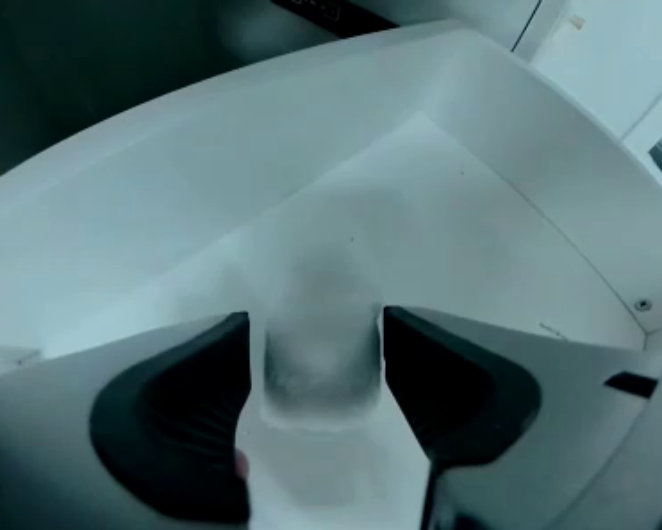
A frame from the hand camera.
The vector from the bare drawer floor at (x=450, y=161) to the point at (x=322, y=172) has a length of 9.7 centimeters.
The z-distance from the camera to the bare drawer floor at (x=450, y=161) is 17.9 centimeters.
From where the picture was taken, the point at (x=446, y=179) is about 17.4 centimeters away.
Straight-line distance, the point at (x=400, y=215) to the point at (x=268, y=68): 11.2 centimeters.
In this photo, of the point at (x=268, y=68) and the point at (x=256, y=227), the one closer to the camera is the point at (x=268, y=68).
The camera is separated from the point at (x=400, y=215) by 16.2 centimeters.
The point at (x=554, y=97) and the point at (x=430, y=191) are 10.0 centimeters apart.
